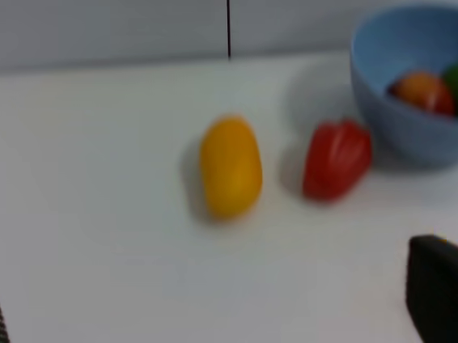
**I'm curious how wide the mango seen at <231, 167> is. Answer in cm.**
5.6

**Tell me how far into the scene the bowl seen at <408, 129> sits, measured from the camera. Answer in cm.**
42.0

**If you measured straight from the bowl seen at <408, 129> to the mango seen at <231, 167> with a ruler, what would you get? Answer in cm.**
15.4

